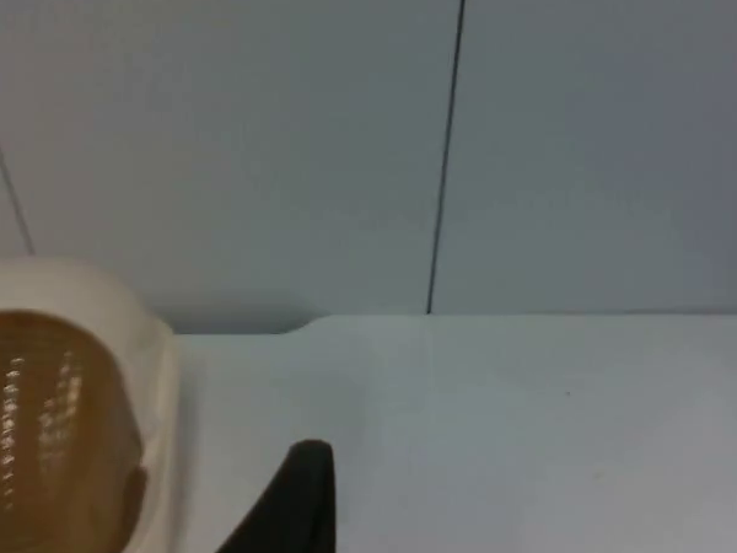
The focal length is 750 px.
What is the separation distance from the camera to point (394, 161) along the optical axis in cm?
68.4

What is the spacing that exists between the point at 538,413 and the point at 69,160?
48.7cm

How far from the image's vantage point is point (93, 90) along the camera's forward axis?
2.086 feet

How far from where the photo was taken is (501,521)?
610mm

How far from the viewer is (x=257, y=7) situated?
0.591m

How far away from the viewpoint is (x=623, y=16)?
0.598 meters

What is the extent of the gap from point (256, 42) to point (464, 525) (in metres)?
0.425

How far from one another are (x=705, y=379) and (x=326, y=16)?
0.494 metres

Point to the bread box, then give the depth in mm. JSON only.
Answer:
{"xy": [161, 393], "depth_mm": 529}

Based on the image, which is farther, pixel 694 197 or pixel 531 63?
pixel 694 197

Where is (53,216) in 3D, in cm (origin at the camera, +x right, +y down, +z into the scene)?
(-30.1, -5.7, 72.1)

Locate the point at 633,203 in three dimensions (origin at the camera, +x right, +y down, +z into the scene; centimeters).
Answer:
(25.2, -7.0, 72.0)

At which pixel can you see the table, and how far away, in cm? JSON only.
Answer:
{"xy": [528, 430], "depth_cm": 68.3}

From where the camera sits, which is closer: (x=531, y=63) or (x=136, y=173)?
(x=531, y=63)

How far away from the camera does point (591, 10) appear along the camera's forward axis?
0.595 m

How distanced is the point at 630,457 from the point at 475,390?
0.487 feet

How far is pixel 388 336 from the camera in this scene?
2.547 ft

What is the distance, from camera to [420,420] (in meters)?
0.690

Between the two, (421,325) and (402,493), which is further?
(421,325)
